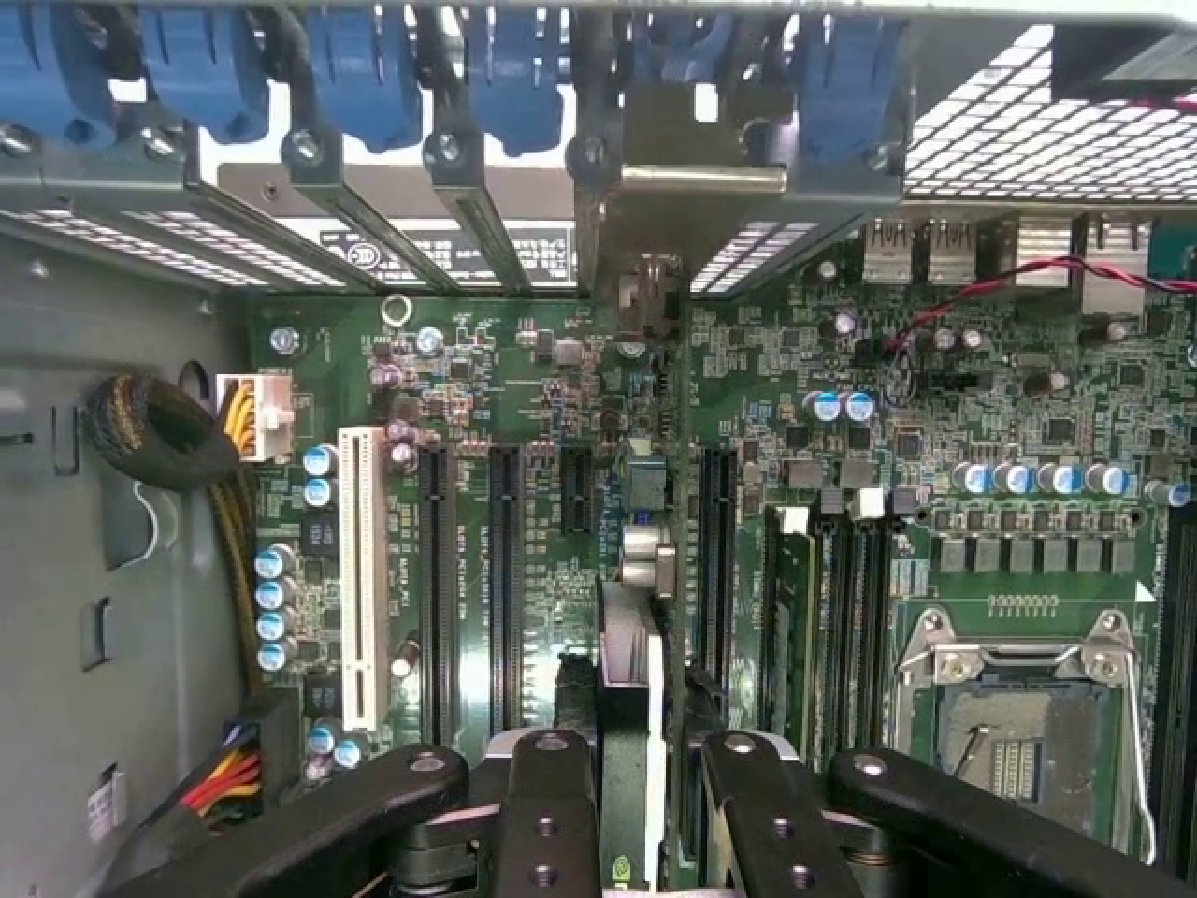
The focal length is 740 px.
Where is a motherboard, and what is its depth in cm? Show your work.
Position in the image: (917, 524)
Edge pixels: (258, 482), (1163, 564)
Span in the image = √((1163 - 258)² + (564 - 482)²) = 909 px
Actual span ≈ 27.5 cm
Depth = focal length × actual span / span in the image = 740 × 27.5 / 909 = 22.4 cm
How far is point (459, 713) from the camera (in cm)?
22.0
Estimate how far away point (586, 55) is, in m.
0.099
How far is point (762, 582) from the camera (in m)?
0.220
